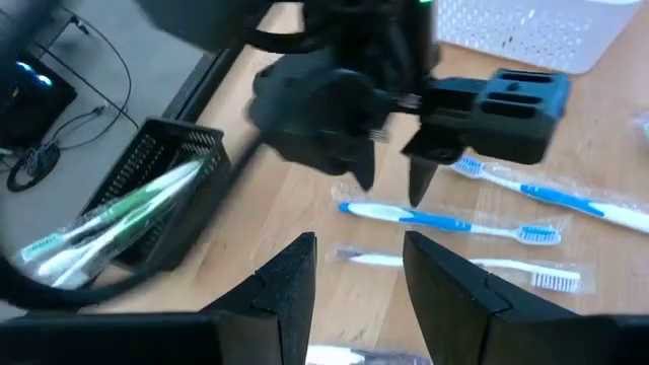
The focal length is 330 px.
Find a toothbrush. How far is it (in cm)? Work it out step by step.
Pixel: (530, 234)
Endpoints: (338, 208), (560, 238)
Size in the image = sqrt((560 - 338)**2 + (238 - 208)**2) = 224 px
Physical size ~ 18.6 cm
Depth = focal length * physical size / size in the image = 330 * 18.6 / 224 = 27.4 cm
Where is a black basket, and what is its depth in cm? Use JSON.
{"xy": [169, 141], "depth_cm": 38.6}
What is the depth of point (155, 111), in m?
1.781
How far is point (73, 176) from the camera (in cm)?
170.6
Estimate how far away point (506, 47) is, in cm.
33.7
